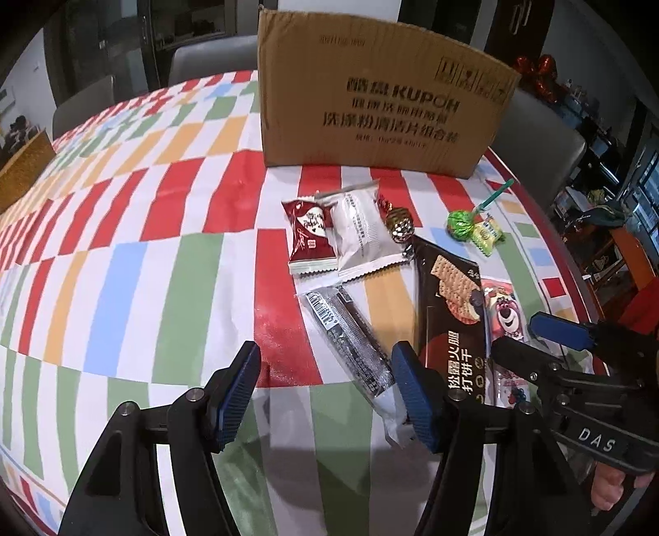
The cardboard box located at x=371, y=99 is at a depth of 6.4 inches.
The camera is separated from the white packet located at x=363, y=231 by 6.2 inches.
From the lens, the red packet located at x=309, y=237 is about 6.2 inches away.
